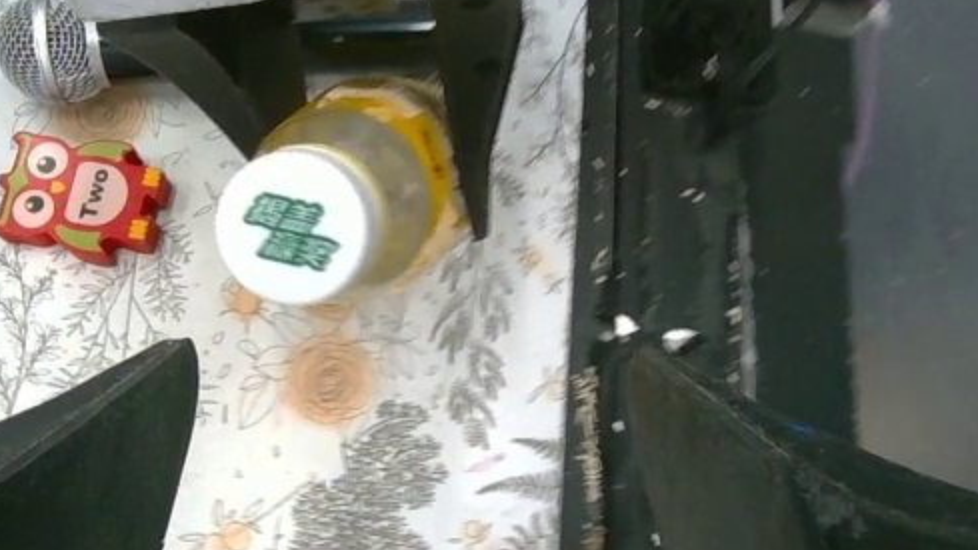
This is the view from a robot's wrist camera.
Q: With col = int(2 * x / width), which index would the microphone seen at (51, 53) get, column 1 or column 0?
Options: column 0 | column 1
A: column 0
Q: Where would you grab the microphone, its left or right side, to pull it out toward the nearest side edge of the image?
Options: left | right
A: left
